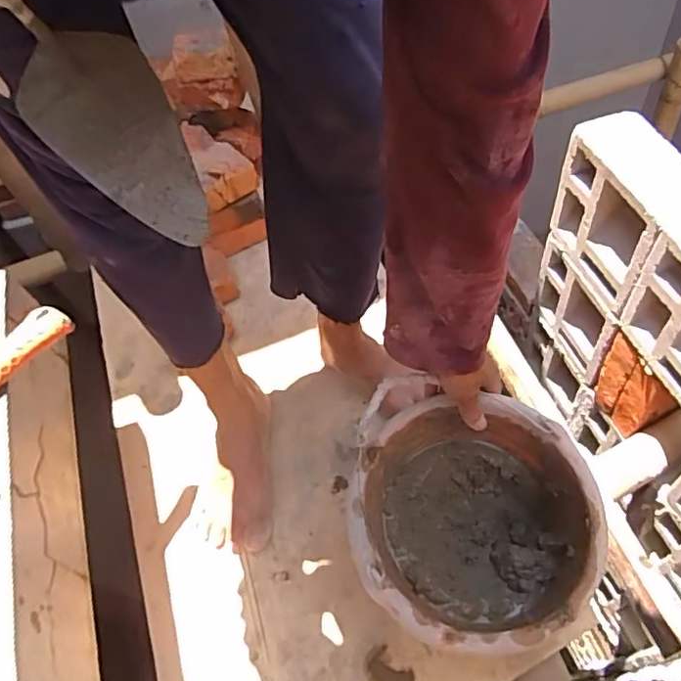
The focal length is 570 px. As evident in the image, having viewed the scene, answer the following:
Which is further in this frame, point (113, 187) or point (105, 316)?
point (105, 316)

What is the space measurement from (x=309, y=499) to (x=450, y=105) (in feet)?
1.927

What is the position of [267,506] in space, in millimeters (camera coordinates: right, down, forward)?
(-81, 208, 759)

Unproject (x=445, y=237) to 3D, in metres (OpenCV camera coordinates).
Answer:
(0.080, -0.076, 0.406)

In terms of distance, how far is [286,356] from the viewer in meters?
1.667

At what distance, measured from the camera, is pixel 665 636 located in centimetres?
61.9

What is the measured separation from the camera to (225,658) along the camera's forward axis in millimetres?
679

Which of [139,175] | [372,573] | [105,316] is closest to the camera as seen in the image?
[139,175]

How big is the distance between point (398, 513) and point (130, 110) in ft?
1.502

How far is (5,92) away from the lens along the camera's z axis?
20.02 inches

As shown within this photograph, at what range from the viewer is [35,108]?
0.442 m

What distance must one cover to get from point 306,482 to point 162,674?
9.93 inches

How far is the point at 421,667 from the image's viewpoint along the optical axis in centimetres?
62.8

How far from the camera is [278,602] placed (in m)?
0.704

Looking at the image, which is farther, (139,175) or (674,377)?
(674,377)

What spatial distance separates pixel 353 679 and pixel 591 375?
571 millimetres

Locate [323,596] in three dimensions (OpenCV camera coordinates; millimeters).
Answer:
(-10, 301, 699)

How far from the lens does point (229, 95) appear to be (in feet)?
3.540

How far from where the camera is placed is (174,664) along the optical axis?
2.238 feet

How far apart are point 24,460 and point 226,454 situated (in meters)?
0.230

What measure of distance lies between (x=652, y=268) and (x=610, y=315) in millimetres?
139

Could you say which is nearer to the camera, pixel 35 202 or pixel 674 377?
pixel 674 377

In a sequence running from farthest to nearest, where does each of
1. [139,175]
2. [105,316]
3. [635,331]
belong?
1. [105,316]
2. [635,331]
3. [139,175]
